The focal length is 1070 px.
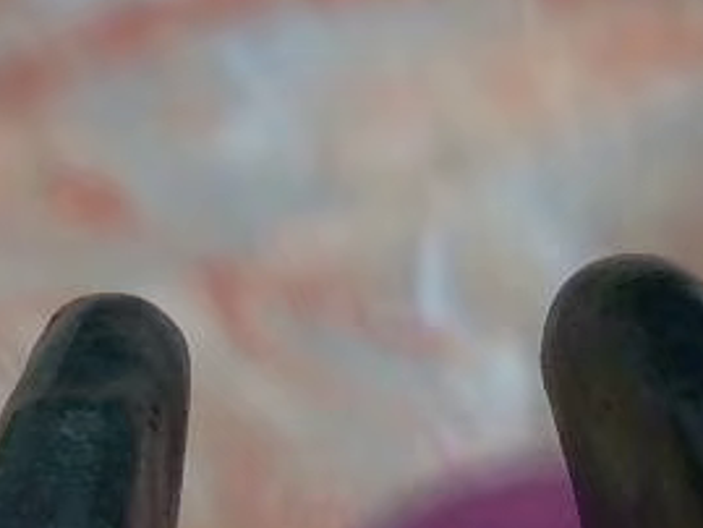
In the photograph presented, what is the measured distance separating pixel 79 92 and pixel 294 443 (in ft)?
0.44

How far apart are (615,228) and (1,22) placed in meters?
0.20

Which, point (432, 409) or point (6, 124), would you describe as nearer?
point (432, 409)

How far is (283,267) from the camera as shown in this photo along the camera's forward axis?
26.4 cm

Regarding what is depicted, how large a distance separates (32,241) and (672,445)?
216mm

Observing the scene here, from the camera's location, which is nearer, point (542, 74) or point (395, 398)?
point (395, 398)

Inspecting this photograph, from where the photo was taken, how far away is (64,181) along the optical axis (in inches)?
10.94

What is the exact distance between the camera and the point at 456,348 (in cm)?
25.1

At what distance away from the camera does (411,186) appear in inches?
11.32

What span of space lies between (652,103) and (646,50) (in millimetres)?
26

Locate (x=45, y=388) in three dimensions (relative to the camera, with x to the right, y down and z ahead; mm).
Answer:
(-23, 9, 79)

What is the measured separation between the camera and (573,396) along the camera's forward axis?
0.323 ft

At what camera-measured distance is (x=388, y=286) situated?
26.3 centimetres

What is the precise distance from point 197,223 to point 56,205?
0.123 feet

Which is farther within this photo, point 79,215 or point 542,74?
point 542,74

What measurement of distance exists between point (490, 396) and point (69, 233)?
0.370 feet

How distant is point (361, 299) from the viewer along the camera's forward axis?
0.850ft

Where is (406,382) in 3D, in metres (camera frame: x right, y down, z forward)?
(0.012, 0.027, 0.243)

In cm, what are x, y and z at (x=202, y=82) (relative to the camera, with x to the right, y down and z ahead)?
(-4.4, -5.4, 31.0)

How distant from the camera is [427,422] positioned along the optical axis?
0.777ft

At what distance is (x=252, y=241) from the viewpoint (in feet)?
0.88
